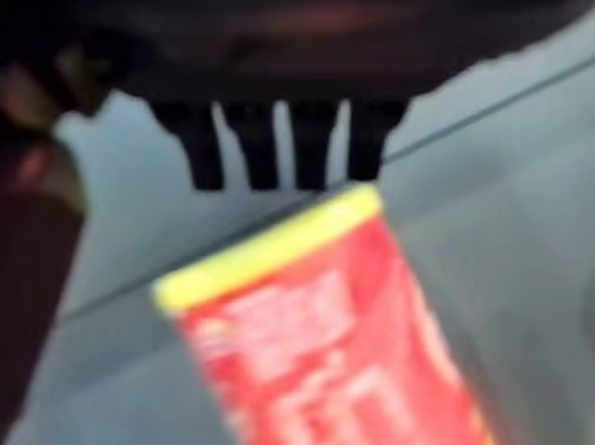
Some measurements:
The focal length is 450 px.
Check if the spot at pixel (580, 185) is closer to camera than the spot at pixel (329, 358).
No.
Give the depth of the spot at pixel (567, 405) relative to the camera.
250 millimeters.
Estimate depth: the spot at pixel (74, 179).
75 millimeters.
